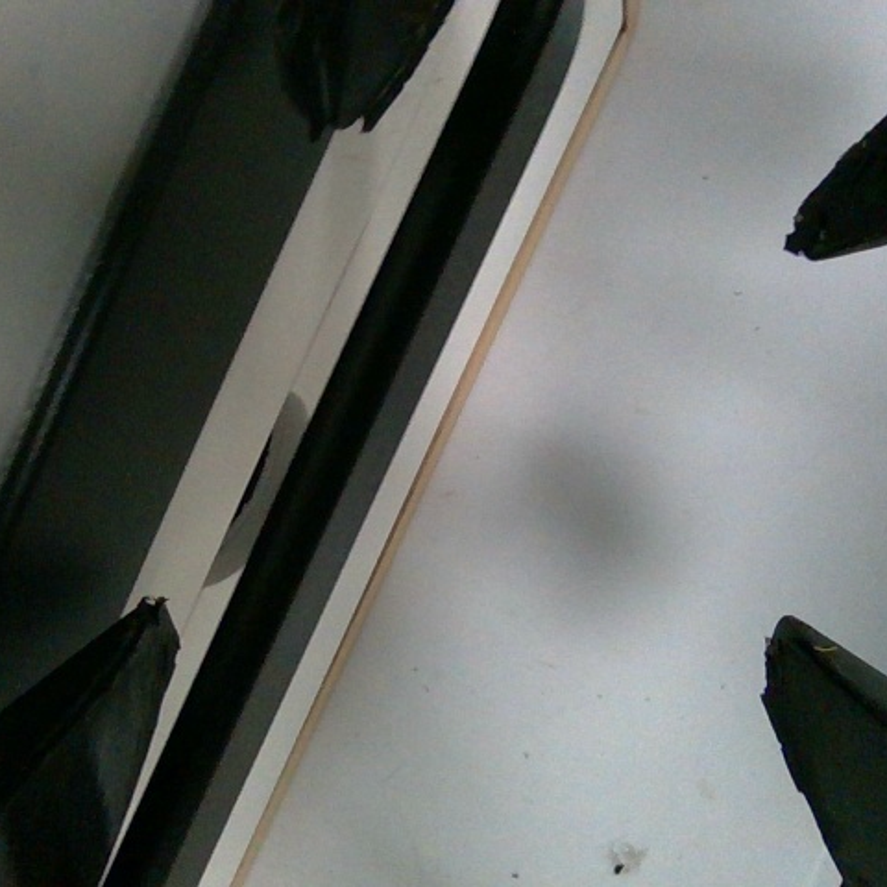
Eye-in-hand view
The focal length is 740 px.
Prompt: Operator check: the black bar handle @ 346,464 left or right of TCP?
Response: left

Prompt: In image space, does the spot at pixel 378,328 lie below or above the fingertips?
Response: above

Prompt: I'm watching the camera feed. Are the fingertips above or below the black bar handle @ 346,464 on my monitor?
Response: below

